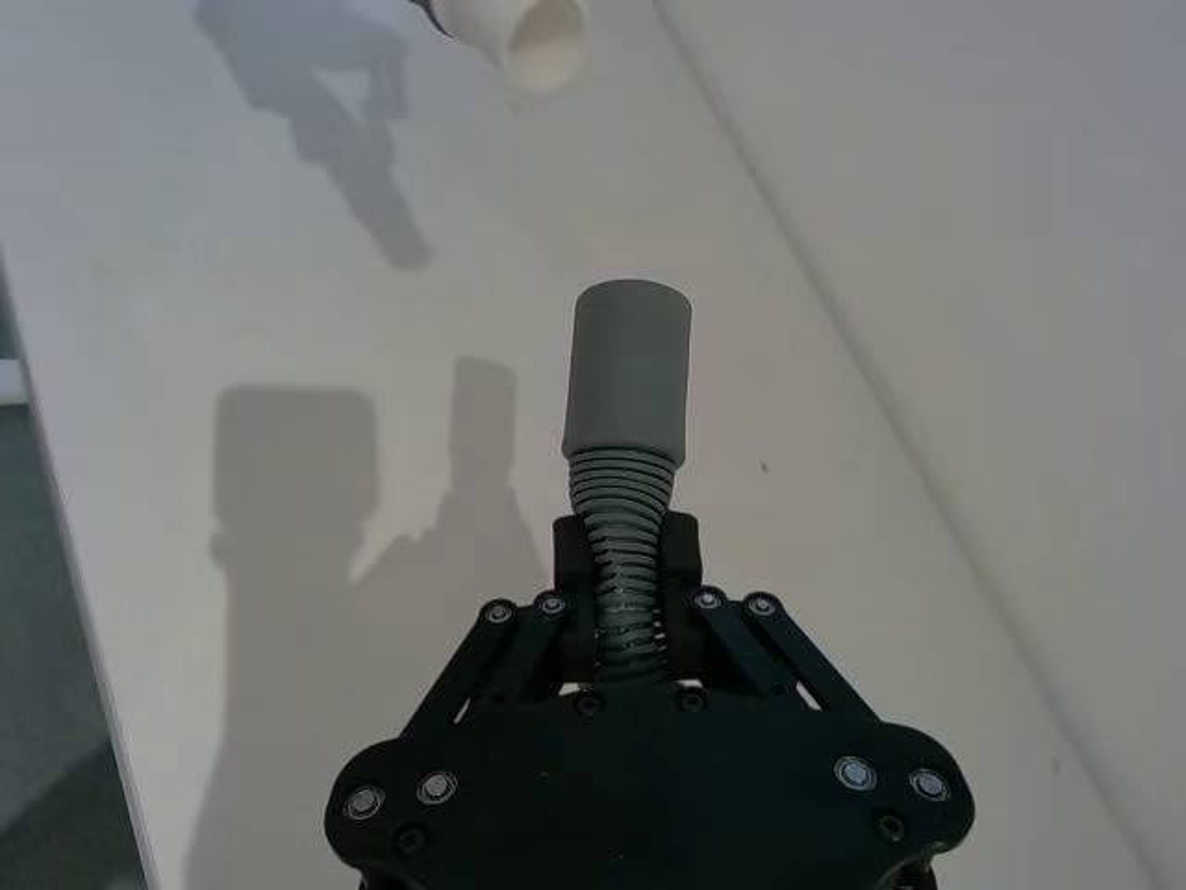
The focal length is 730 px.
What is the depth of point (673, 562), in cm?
15.7
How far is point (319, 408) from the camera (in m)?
0.293
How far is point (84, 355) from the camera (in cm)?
26.2
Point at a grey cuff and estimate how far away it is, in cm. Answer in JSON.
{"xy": [629, 371], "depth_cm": 17.0}
